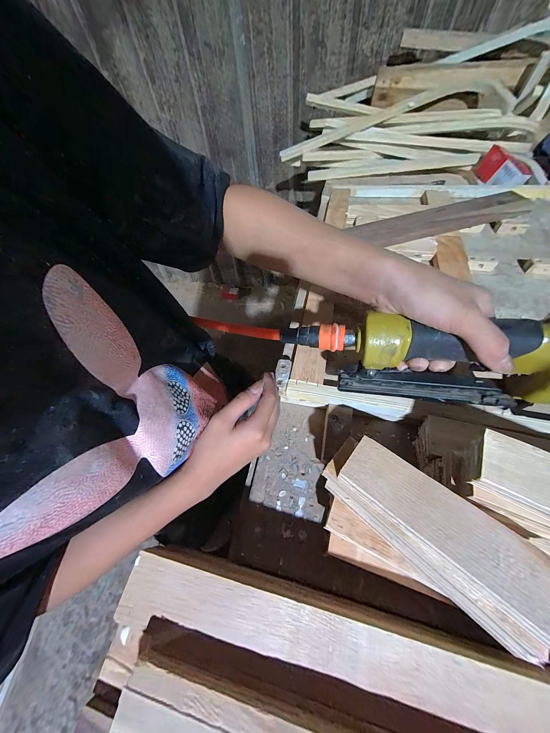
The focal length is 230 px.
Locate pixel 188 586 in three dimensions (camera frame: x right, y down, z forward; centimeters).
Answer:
(-7.9, 20.2, 21.4)

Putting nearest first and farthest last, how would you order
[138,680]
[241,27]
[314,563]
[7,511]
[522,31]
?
1. [7,511]
2. [138,680]
3. [314,563]
4. [522,31]
5. [241,27]

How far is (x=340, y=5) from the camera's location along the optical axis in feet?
2.392

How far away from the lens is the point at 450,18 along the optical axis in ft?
2.256

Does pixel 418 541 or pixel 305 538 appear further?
pixel 305 538

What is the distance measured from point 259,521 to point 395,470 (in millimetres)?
182

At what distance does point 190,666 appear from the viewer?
0.185 m

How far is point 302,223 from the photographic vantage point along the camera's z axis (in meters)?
0.213

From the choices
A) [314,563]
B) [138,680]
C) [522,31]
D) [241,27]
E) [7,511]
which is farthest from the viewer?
[241,27]

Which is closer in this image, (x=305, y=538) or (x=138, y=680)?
(x=138, y=680)

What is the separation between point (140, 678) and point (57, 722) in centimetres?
110.0

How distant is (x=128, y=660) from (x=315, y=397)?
1.022 feet

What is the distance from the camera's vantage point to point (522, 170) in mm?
615

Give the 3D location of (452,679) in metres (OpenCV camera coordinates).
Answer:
(0.137, 0.241, 0.180)

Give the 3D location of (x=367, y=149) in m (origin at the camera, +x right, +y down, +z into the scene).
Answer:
(0.306, -0.713, 0.768)

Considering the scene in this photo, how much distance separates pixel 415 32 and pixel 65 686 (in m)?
2.231

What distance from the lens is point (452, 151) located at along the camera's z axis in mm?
696

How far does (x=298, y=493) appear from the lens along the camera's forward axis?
1.004 ft

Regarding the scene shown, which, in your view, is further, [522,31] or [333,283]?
[522,31]

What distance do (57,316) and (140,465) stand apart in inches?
4.87

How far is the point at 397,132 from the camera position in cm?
72.8

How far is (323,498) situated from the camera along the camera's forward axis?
0.989 ft

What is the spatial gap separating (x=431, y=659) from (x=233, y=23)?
1522 millimetres
